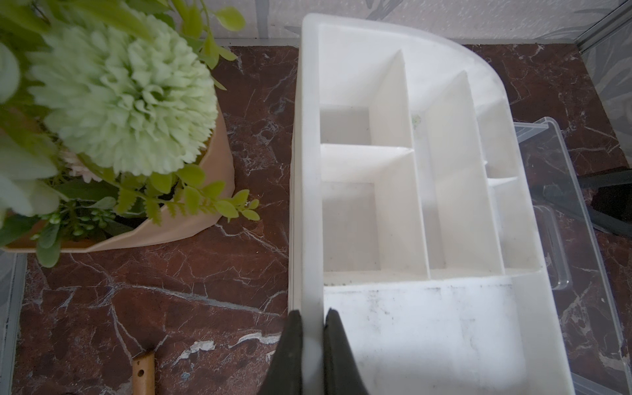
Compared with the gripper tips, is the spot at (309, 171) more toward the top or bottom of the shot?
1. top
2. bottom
1. top
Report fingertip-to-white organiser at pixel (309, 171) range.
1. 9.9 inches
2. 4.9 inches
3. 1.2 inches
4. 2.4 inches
4. 2.4 inches
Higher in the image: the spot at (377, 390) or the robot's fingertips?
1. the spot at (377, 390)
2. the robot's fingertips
2. the robot's fingertips
